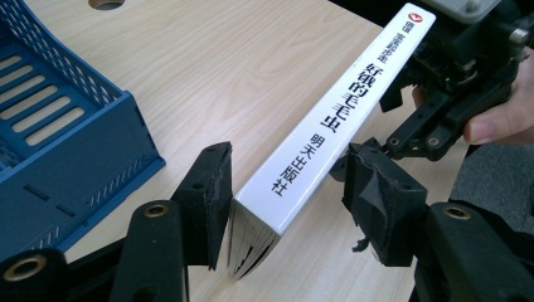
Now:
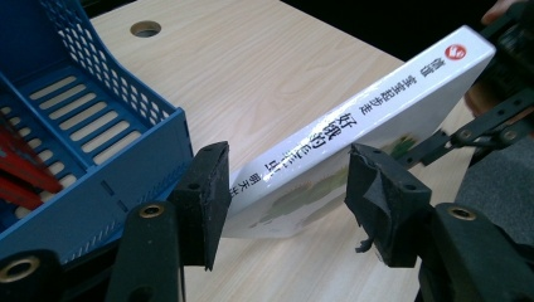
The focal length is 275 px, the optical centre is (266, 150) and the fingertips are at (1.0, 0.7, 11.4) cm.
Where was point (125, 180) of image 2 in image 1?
[64, 178]
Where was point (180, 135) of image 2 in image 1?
[133, 123]
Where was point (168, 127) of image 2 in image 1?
[113, 115]
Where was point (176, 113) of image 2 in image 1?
[123, 98]
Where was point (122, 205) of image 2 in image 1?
[64, 208]
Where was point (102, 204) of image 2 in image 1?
[34, 209]
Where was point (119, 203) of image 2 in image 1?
[58, 205]
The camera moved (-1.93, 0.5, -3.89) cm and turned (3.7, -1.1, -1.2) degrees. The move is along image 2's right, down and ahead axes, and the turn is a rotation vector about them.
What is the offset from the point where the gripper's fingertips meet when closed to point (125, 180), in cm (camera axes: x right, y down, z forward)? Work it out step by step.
Match in image 1: (64, 178)
Lens distortion: small
With the camera's turn undone = (64, 178) rotated by (-3.7, 1.1, 1.2) degrees = (70, 191)
Shift in x = 70 - 125 = -55 px
Pixels from centre = 70 - 266 = -196 px
Depth = (focal length · move right - pixels from centre · move ahead) / shift = (275 · (-1.93) - (-196) · (-3.89)) / (-55) = (-530.75 - 762.44) / (-55) = -1293.19 / (-55) = 23.5 cm
Right of the camera ≈ -12.2 cm
Down from the camera ≈ 2.6 cm
Offset = (right, down, depth) - fingertips = (-12.2, 2.6, 23.5) - (1.0, 0.7, 11.4) = (-13.2, 1.9, 12.1) cm
Between the fingers? no
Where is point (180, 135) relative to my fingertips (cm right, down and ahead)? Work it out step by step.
Match in image 1: (133, 123)
Lens distortion: small
With the camera's turn undone = (133, 123) rotated by (-3.7, 1.1, 1.2) degrees = (140, 138)
Shift in x = 140 - 180 = -40 px
Pixels from centre = 140 - 266 = -126 px
Depth = (focal length · move right - pixels from centre · move ahead) / shift = (275 · (-1.93) - (-126) · (-3.89)) / (-40) = (-530.75 - 490.14) / (-40) = -1020.89 / (-40) = 25.5 cm
Right of the camera = (x - centre x) · depth / focal length = (180 - 266) · 25.5 / 275 = -8.0 cm
Down from the camera = (y - centre y) · depth / focal length = (135 - 150) · 25.5 / 275 = -1.4 cm
Offset = (right, down, depth) - fingertips = (-8.0, -1.4, 25.5) - (1.0, 0.7, 11.4) = (-9.0, -2.1, 14.1) cm
Between the fingers? no
